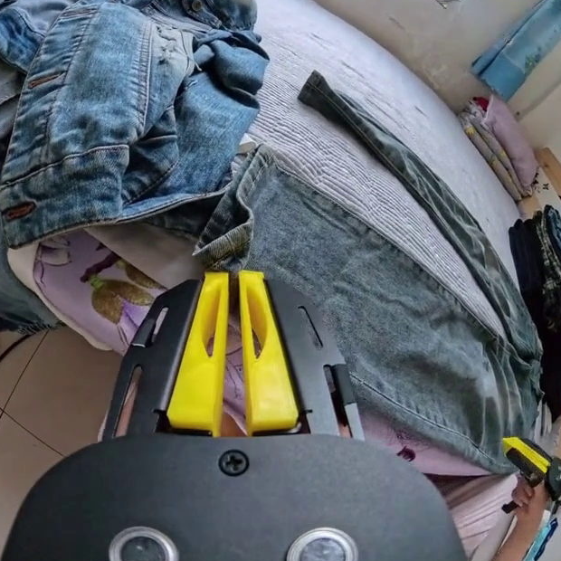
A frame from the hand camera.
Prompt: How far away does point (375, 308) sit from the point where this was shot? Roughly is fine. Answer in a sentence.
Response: I'd estimate 267 millimetres.

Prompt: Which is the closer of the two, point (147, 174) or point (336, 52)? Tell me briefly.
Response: Point (147, 174).

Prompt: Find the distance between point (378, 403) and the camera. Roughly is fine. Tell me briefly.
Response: 224 millimetres, roughly.

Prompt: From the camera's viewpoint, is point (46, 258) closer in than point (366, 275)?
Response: yep

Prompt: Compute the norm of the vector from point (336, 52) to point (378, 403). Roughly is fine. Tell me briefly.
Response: Looks like 984 millimetres.

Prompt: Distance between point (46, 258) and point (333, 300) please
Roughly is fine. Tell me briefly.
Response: Approximately 253 millimetres.

